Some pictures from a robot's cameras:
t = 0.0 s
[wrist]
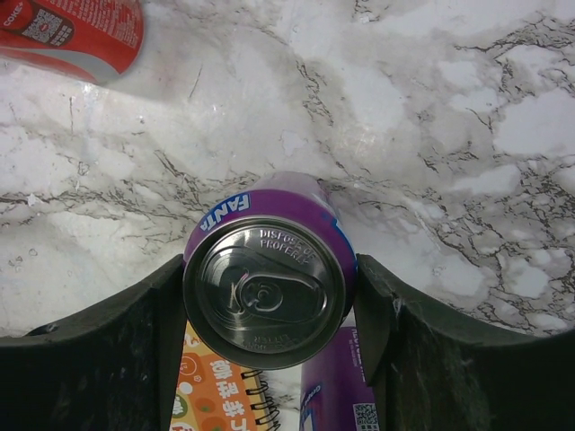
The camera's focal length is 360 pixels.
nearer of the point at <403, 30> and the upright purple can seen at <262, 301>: The upright purple can seen at <262, 301>
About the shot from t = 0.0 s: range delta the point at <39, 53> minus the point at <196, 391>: -9.4 centimeters
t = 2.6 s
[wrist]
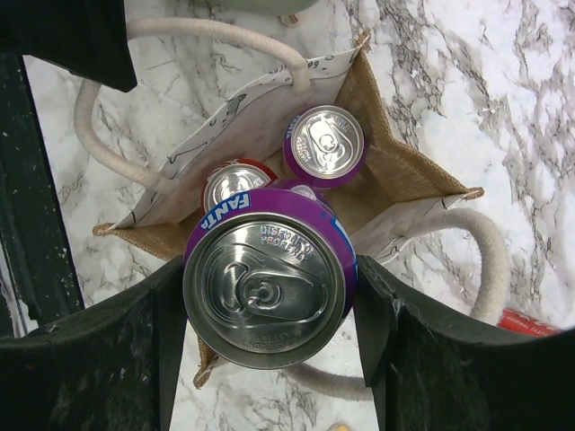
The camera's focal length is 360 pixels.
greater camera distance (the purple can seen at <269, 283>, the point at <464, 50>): The point at <464, 50>
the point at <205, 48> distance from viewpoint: 36.8 centimeters
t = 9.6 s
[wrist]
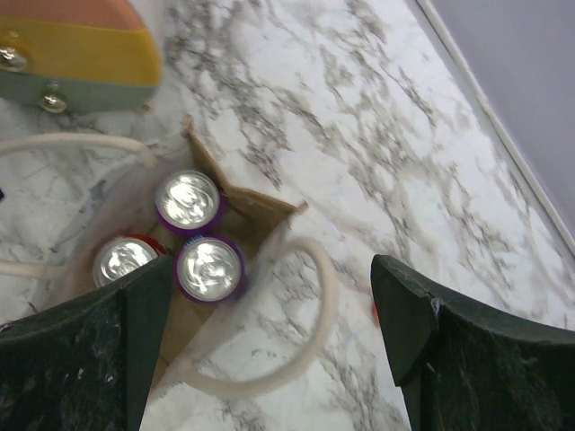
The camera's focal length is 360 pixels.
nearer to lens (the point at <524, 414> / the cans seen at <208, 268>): The point at <524, 414>
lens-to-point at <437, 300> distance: 9.2 centimeters
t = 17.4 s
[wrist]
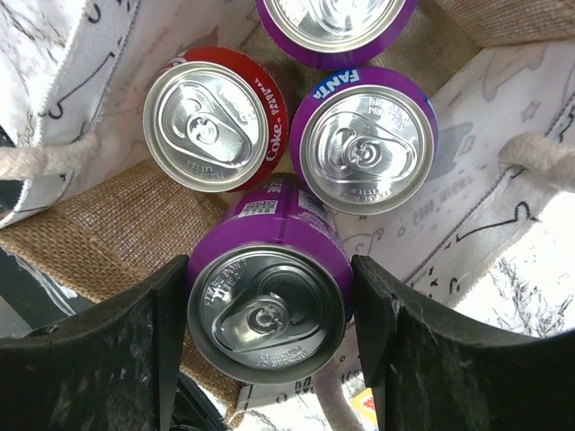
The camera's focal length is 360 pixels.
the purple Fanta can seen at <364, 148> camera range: 14.2 centimeters
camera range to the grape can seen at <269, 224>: 12.3 centimeters
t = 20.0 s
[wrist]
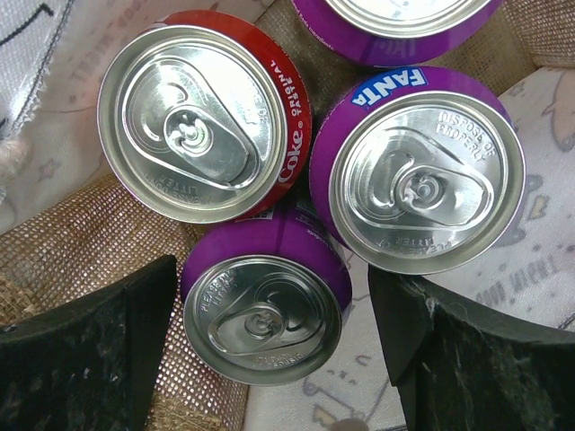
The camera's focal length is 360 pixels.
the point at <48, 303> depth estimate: 12.1 centimeters
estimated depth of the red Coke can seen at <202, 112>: 9.5 centimeters
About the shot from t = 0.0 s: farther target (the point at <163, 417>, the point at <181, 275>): The point at <181, 275>
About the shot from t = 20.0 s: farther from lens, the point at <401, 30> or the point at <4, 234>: The point at <4, 234>
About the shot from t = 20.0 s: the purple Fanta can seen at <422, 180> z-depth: 9.8 centimeters
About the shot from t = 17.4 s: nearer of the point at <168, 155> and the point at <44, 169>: The point at <44, 169>
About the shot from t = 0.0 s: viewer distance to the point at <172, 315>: 11.2 centimeters
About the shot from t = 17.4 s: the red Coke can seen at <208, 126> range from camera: 14.4 centimeters
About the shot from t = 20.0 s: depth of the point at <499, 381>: 6.1 centimeters
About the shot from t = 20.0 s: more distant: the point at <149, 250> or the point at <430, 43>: The point at <149, 250>
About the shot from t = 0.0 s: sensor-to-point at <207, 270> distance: 11.7 centimeters
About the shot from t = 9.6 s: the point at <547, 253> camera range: 51.8 centimeters
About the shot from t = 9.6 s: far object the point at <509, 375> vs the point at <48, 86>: The point at <48, 86>
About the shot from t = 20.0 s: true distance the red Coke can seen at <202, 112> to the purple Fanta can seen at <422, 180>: 6.3 centimeters
